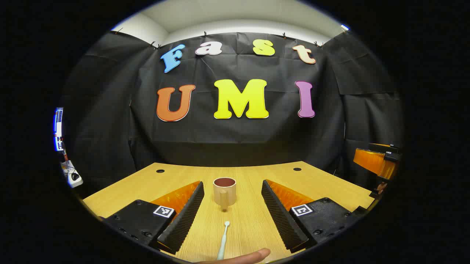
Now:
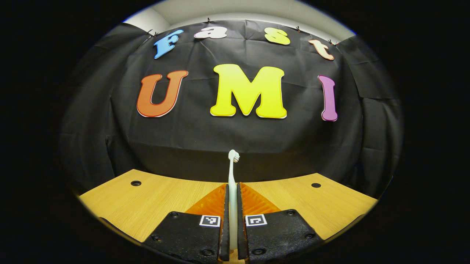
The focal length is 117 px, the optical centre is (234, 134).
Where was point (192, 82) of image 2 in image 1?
[199, 94]
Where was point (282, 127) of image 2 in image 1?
[266, 124]
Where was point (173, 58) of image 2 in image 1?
[180, 73]
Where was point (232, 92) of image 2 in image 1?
[228, 101]
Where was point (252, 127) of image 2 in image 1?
[244, 125]
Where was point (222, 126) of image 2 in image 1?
[223, 125]
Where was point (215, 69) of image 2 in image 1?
[215, 84]
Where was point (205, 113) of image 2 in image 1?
[210, 117]
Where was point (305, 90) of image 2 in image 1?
[284, 94]
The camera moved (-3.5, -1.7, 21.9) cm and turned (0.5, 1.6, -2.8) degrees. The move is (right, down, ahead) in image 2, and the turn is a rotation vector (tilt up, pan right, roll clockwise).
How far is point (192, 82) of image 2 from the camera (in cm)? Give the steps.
Same point in image 1: (199, 94)
Lens distortion: too large to triangulate
Depth: about 49.8 cm
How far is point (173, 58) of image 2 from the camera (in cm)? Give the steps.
Same point in image 1: (180, 73)
Lens distortion: too large to triangulate
Depth: about 49.7 cm
